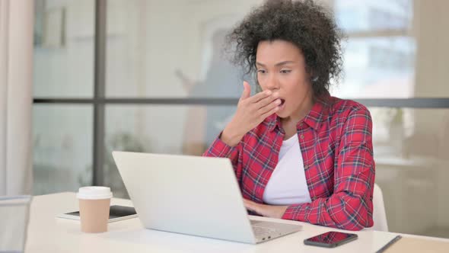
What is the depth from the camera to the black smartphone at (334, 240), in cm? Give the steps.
Opposite edges: (304, 239), (356, 239)
Actual size across the view: about 10.9 cm
Size in pixels = 356 - 304 = 52 px
Focal length: about 550 px
Distance = focal length * actual size / size in pixels = 550 * 10.9 / 52 = 115.3 cm
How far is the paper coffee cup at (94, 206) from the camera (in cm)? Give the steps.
Opposite edges: (94, 186), (94, 233)
Actual size across the view: about 10.5 cm
Size in pixels = 233 - 186 = 47 px
Distance = focal length * actual size / size in pixels = 550 * 10.5 / 47 = 122.9 cm
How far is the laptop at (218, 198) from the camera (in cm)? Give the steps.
Opposite edges: (131, 200), (300, 226)
Actual size across the view: about 35.8 cm
Size in pixels = sqrt((300 - 131)^2 + (226 - 200)^2) = 171 px
Distance = focal length * actual size / size in pixels = 550 * 35.8 / 171 = 115.1 cm
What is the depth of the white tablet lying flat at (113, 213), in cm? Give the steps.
Opposite edges: (62, 218), (133, 207)
Actual size across the view: about 18.9 cm
Size in pixels = sqrt((133 - 62)^2 + (218 - 207)^2) = 72 px
Distance = focal length * actual size / size in pixels = 550 * 18.9 / 72 = 144.4 cm
